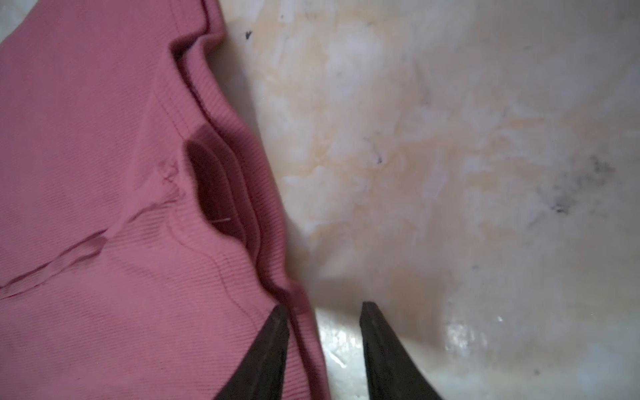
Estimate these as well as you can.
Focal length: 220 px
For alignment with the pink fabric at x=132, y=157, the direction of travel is left.
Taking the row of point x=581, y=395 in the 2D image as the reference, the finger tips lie above it.
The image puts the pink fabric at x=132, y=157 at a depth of 4.7 inches.
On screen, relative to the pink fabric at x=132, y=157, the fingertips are lower.
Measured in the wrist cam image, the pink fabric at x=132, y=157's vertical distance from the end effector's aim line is 2.0 inches up.
